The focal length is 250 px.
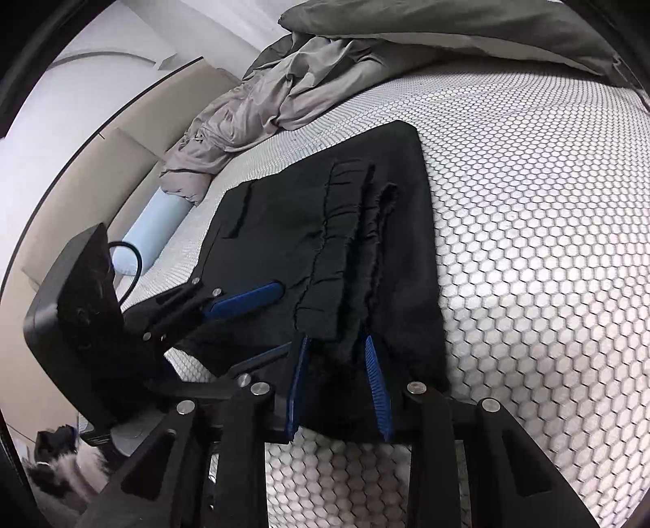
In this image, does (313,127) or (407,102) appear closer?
(407,102)

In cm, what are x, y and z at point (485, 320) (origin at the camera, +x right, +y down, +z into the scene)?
(8.2, 2.3, 11.4)

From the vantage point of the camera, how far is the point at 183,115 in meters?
1.124

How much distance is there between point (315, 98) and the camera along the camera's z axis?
45.5cm

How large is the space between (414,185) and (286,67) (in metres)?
0.537

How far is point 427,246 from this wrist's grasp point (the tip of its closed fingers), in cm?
8.5

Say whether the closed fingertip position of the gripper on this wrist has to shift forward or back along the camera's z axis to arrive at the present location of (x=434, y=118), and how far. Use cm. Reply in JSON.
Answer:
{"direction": "forward", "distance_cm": 11.1}

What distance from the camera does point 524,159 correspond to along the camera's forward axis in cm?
14.2

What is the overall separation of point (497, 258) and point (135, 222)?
108.6 cm

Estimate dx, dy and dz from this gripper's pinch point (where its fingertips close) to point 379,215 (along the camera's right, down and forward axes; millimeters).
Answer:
(33, -80, 41)

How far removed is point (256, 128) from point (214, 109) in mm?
349

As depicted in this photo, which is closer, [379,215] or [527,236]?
[527,236]

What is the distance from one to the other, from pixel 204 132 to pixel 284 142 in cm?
41.4

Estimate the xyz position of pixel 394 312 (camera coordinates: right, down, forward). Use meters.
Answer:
(0.036, 0.020, 0.138)

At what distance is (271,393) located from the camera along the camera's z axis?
0.075 metres

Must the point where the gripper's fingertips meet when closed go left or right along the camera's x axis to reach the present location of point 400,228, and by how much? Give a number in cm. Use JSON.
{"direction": "right", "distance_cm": 4.6}

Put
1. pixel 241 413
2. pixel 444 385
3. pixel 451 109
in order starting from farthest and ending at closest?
pixel 451 109 → pixel 444 385 → pixel 241 413

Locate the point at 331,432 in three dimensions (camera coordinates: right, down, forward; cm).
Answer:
(0.0, 8.6, 12.1)

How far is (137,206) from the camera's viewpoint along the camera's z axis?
889mm

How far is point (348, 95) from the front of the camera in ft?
1.452

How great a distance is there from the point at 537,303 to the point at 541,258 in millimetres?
30

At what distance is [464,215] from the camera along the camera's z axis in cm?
15.4

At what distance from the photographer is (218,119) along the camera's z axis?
26.39 inches

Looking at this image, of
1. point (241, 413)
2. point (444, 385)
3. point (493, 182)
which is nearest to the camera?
point (241, 413)

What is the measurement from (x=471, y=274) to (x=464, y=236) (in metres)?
0.030

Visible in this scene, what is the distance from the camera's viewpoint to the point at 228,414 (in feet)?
0.206
